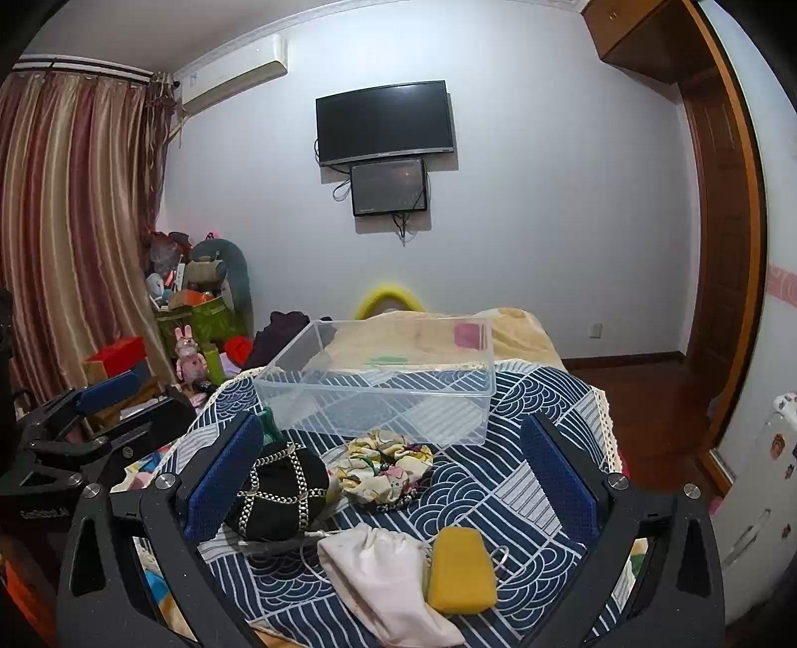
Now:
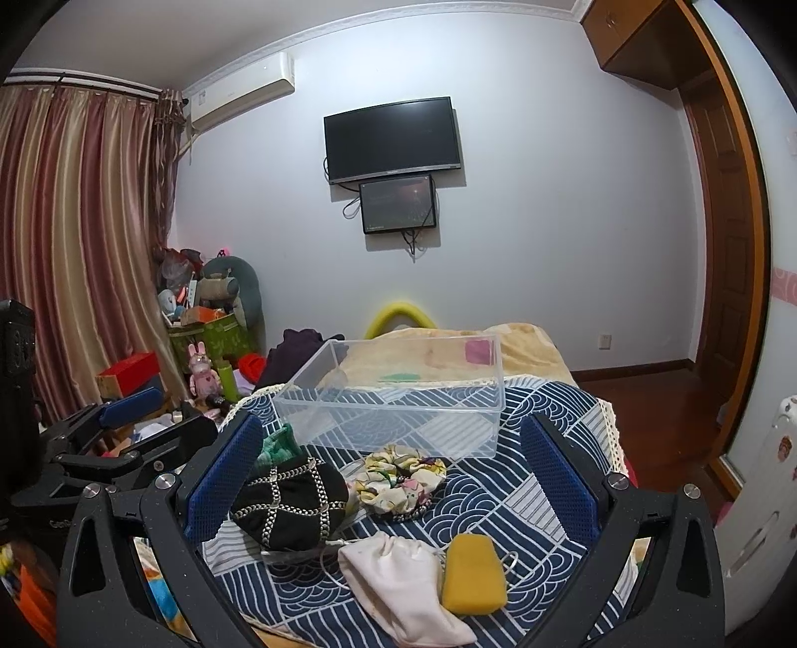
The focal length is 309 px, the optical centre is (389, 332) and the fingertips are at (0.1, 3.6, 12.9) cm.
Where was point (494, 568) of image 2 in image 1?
[484, 564]
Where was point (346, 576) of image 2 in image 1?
[326, 570]
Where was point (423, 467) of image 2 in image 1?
[408, 454]
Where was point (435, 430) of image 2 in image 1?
[421, 415]
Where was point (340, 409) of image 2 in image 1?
[324, 393]
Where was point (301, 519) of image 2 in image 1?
[279, 507]
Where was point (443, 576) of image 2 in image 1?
[428, 572]
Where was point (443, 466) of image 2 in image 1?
[429, 453]
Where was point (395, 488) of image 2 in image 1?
[378, 476]
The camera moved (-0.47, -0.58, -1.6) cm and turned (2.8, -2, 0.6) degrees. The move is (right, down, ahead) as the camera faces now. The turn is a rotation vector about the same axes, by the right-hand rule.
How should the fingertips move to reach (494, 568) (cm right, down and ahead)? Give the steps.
Match in image 1: (484, 564)
Lens distortion: too large to triangulate
Depth ≈ 15.9 cm
Right of the camera ≈ 7.4 cm
Down from the camera ≈ 16.5 cm
Offset = (right, down, depth) - fingertips = (7.4, 16.5, 15.9) - (0.1, 3.6, 12.9) = (7.3, 12.9, 3.0) cm
Between the fingers? no
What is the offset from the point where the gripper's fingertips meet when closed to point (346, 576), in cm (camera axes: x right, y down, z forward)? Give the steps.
Match in image 1: (326, 570)
Lens distortion: too large to triangulate
Depth ≈ 17.7 cm
Right of the camera ≈ -3.2 cm
Down from the camera ≈ 18.4 cm
Offset = (right, down, depth) - fingertips = (-3.2, 18.4, 17.7) - (0.1, 3.6, 12.9) = (-3.3, 14.8, 4.8) cm
Between the fingers? no
